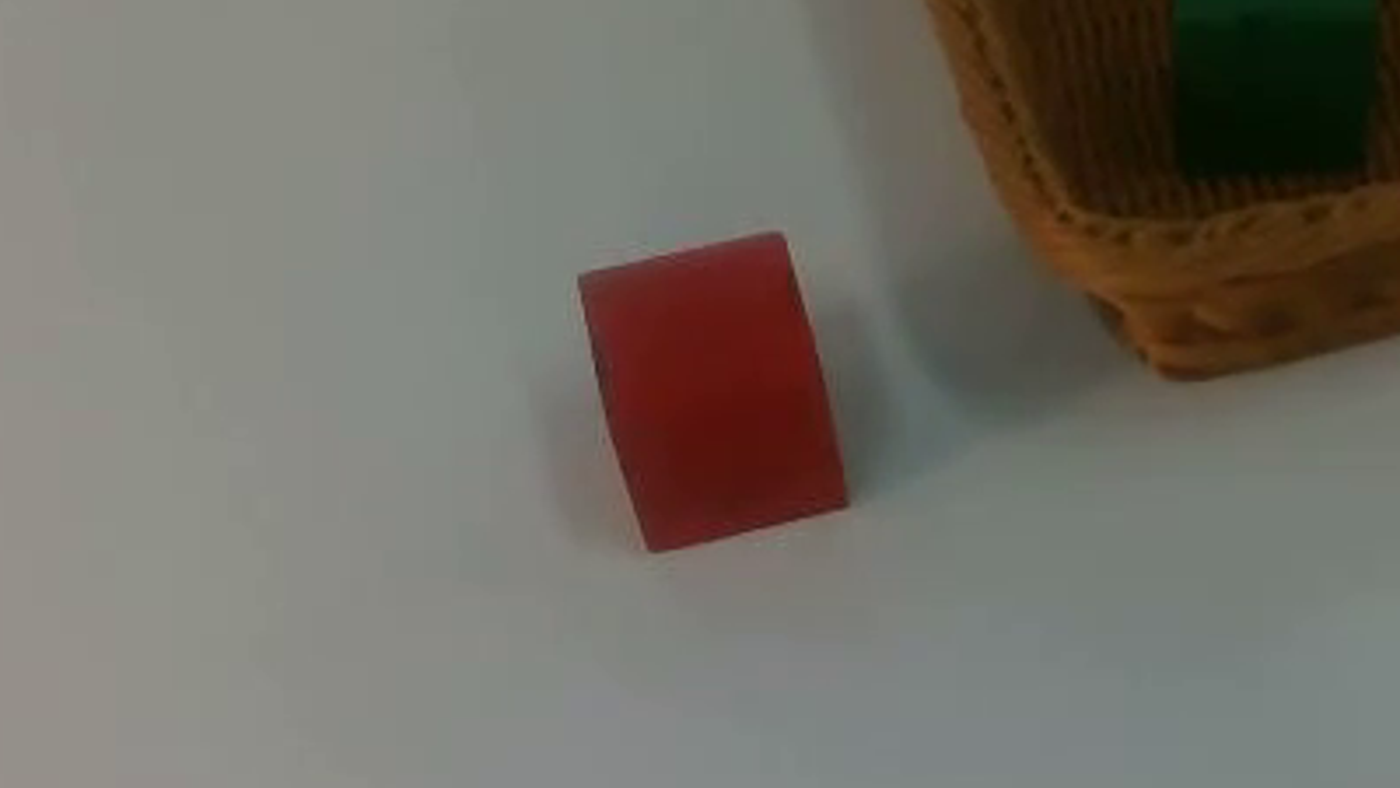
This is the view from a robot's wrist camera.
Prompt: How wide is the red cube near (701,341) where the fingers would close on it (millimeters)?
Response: 48 millimeters

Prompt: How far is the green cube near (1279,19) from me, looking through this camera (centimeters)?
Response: 51.6 centimeters

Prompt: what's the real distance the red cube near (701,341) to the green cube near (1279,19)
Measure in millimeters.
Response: 160 millimeters

